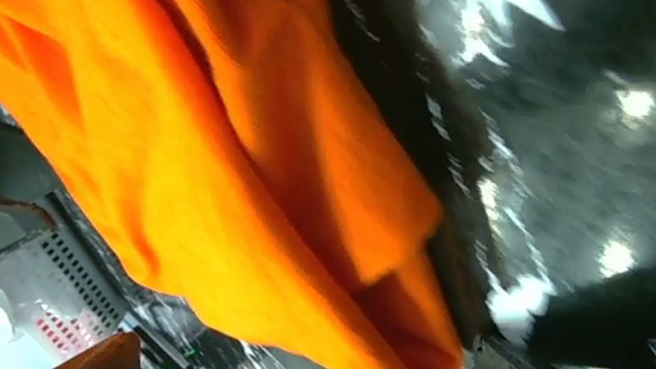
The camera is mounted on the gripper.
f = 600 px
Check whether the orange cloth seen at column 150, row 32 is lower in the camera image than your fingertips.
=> no
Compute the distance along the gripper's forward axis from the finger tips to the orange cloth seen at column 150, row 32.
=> 24 mm
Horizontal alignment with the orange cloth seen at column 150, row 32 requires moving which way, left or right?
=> left
